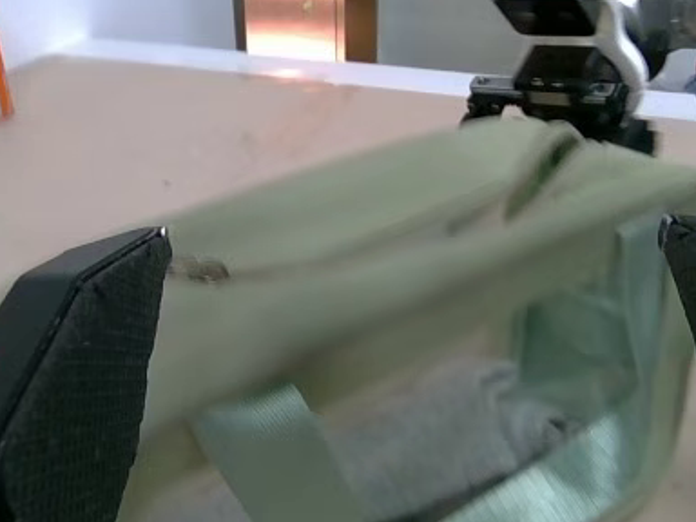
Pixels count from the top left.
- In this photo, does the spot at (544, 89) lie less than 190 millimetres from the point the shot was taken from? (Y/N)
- N
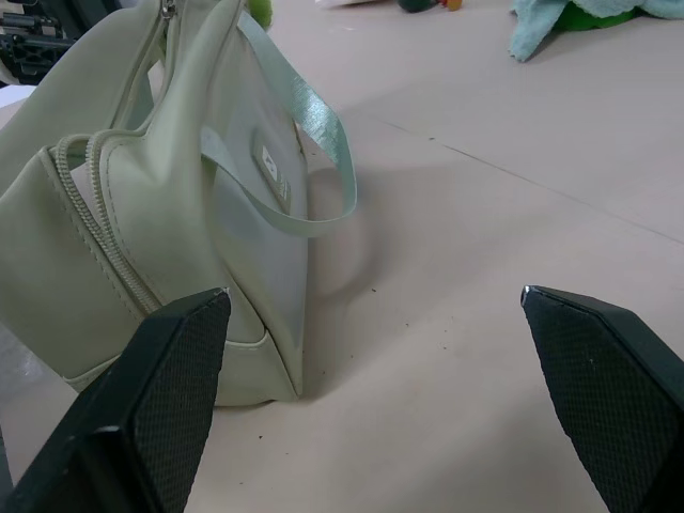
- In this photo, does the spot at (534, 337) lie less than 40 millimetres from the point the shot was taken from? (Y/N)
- N
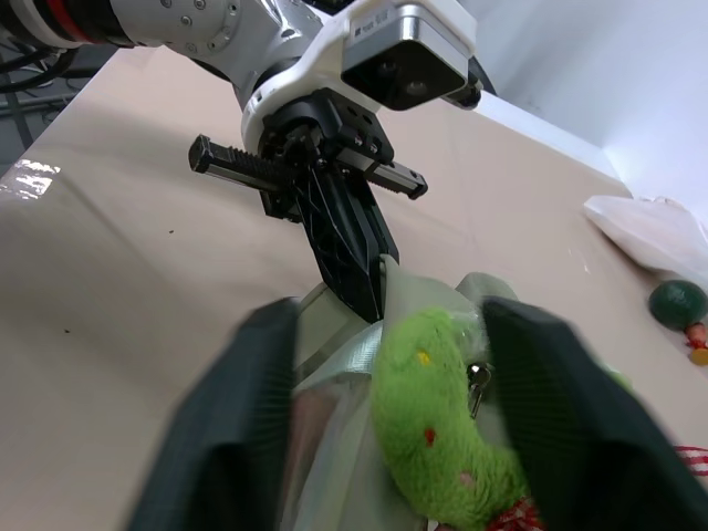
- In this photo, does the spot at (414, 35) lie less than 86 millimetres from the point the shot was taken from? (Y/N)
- N
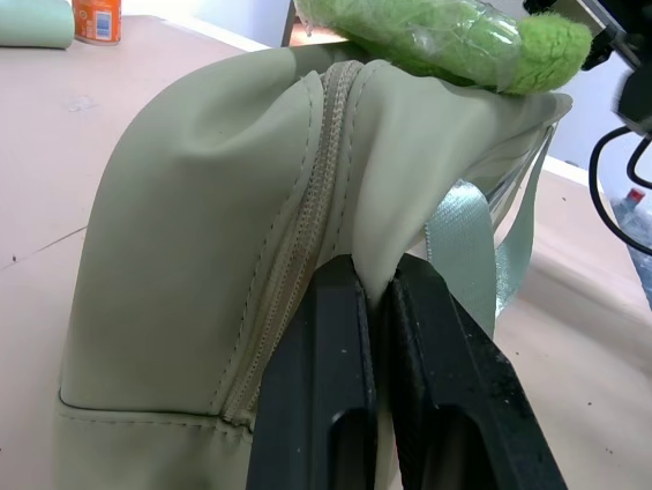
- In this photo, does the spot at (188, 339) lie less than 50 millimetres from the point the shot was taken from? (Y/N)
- N
